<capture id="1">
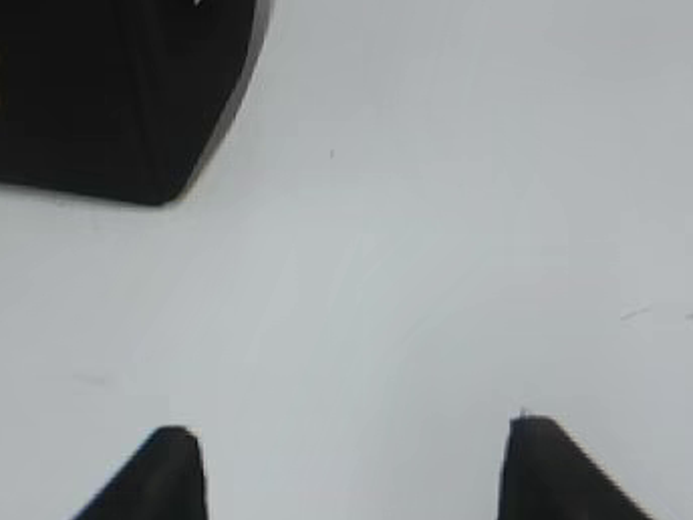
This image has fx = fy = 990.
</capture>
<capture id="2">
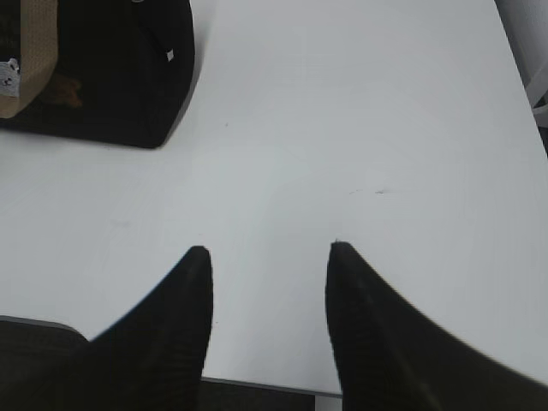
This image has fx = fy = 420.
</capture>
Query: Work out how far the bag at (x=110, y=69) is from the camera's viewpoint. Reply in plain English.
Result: About 0.348 m from the camera.
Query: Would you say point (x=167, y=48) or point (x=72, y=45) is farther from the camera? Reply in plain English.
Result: Point (x=167, y=48) is further.
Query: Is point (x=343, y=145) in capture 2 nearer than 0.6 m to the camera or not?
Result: Yes.
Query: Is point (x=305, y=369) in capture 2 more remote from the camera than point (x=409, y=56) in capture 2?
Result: No.
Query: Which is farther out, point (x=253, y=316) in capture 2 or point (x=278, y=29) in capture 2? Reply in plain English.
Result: Point (x=278, y=29) in capture 2 is more distant.
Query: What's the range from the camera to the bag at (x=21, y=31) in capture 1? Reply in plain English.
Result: 0.368 m.
